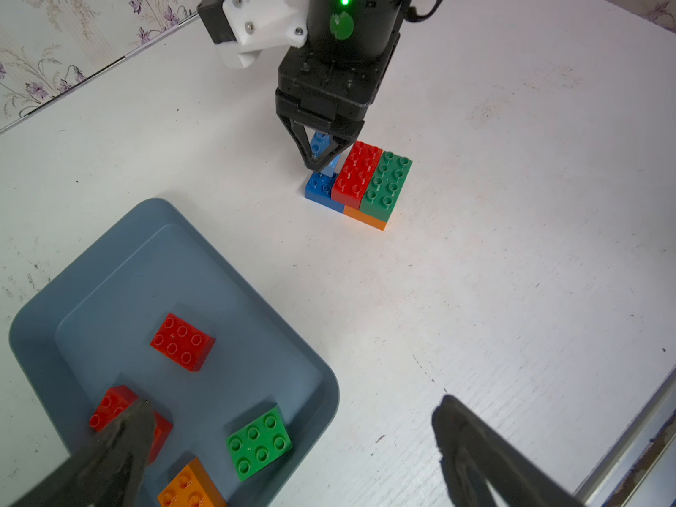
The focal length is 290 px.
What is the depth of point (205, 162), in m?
0.365
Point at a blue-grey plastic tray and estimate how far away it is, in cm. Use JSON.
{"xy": [39, 334], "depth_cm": 28.7}
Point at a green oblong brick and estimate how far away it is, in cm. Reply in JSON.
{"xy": [384, 183], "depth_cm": 28.7}
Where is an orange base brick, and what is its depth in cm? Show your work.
Pixel: (366, 217)
Edge pixels: (344, 209), (385, 227)
Size in the image = sqrt((385 - 344)^2 + (227 - 209)^2) = 45 px
Physical size: about 4.7 cm
Distance = focal length * physical size / size in the image = 290 * 4.7 / 45 = 30.3 cm
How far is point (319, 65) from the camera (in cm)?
19.3
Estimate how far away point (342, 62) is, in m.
0.187
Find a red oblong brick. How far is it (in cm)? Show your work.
Pixel: (357, 174)
Edge pixels: (343, 204), (368, 144)
Size in the image = sqrt((368 - 343)^2 + (204 - 144)^2) = 65 px
Physical size: about 6.7 cm
Distance = focal length * physical size / size in the image = 290 * 6.7 / 65 = 29.9 cm
